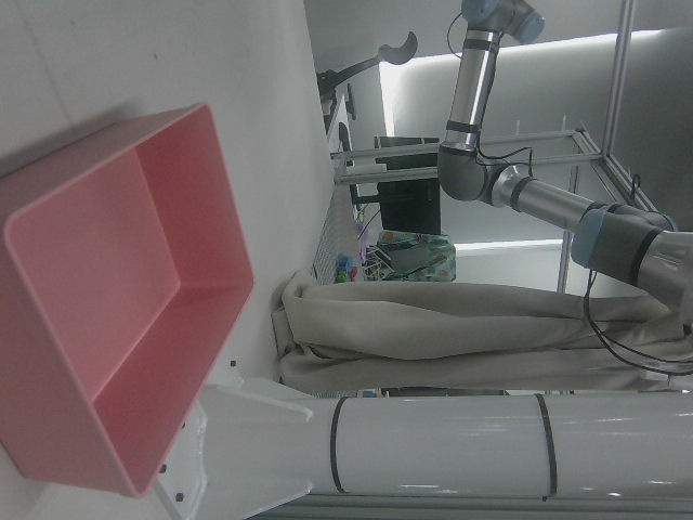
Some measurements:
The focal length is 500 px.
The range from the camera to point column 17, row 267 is 28.4 centimeters.
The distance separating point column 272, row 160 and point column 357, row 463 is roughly 69.0 centimeters.
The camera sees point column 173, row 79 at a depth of 68.1 centimeters.
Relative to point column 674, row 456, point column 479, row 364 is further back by 43.6 centimeters.
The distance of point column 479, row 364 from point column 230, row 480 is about 54.8 centimeters.
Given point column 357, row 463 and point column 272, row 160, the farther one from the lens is point column 272, row 160.
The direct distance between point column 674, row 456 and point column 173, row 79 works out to 77.8 centimeters.
